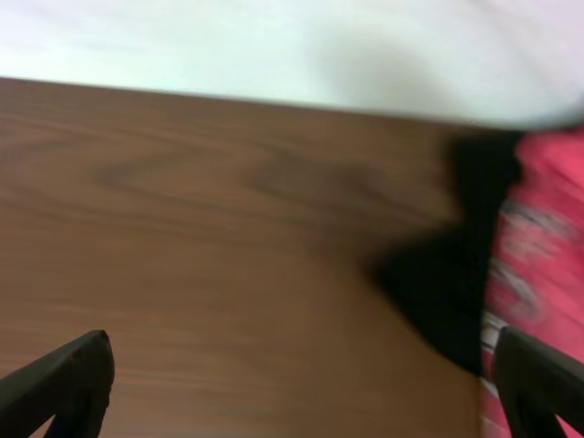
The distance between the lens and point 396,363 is 29 cm.
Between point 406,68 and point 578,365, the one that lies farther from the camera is point 406,68.
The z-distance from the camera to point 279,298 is 31 cm.
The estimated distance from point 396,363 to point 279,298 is 10 cm.
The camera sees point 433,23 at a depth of 30 cm.
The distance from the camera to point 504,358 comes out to 9 cm.
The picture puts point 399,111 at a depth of 39 cm.
